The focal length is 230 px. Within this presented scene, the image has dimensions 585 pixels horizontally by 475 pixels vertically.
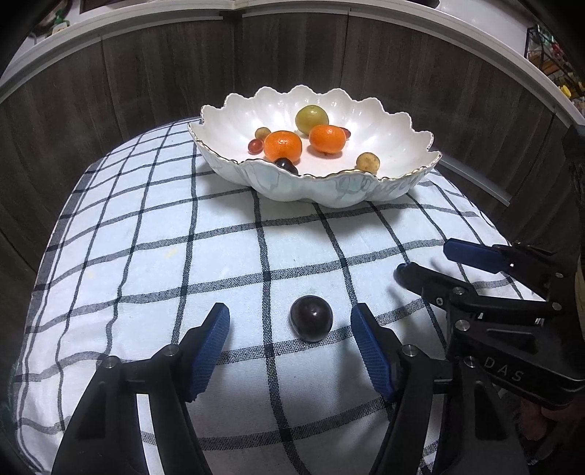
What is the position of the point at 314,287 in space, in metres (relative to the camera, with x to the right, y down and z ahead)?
(0.018, 0.028, 0.158)

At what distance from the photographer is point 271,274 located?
164mm

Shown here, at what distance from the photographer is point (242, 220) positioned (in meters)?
0.198

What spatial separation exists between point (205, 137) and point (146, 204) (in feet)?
0.317

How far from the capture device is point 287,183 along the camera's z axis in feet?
0.502

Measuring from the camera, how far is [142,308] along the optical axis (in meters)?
0.136

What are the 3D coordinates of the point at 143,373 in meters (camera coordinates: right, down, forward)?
(-0.052, 0.045, 0.058)

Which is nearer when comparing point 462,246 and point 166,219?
point 462,246

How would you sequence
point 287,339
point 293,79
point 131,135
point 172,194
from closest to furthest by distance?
point 287,339 < point 172,194 < point 131,135 < point 293,79

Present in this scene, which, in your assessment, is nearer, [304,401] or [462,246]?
[304,401]

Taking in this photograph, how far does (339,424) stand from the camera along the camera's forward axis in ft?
0.319

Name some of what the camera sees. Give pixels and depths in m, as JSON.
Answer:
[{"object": "dark grape", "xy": [310, 318], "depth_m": 0.122}, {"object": "checked cloth", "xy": [164, 255], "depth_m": 0.168}, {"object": "white scalloped bowl", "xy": [340, 190], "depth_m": 0.152}]

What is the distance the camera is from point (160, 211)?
0.201 meters

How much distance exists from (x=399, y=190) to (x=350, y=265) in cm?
7.8

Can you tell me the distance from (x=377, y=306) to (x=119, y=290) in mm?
203

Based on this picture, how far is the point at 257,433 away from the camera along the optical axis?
0.093 m

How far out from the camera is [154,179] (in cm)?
23.7

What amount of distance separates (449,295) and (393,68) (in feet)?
1.889
